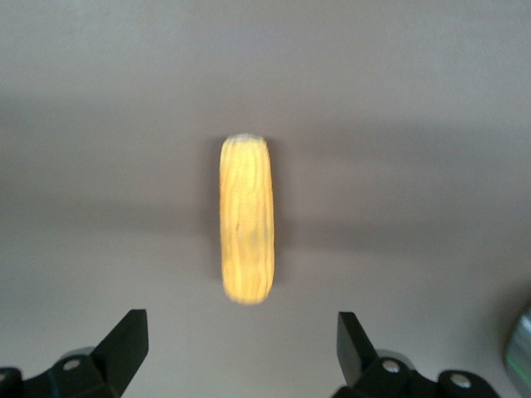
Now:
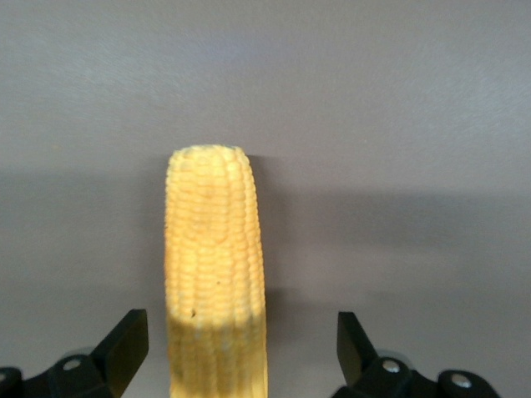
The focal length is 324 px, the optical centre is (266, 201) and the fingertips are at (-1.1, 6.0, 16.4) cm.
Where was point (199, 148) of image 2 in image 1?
[240, 141]
